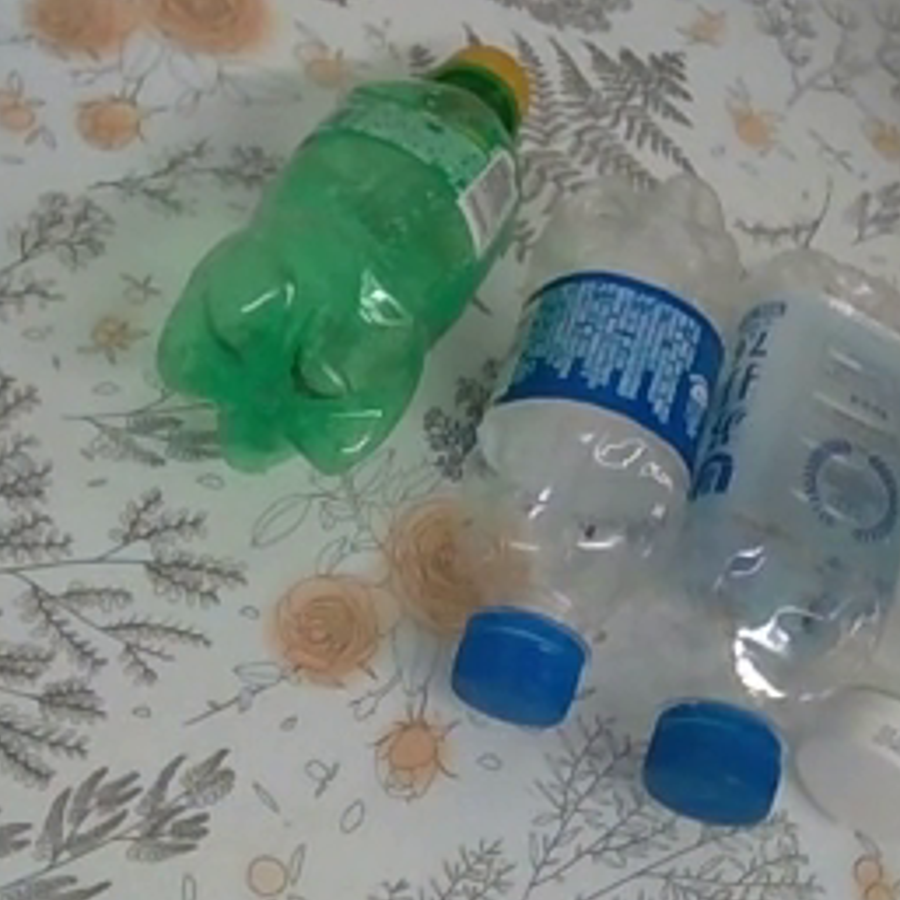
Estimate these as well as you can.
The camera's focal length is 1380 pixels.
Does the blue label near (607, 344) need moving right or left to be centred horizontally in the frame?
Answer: left
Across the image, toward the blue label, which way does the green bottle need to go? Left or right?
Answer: right
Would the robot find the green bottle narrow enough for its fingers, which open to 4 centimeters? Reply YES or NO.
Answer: NO
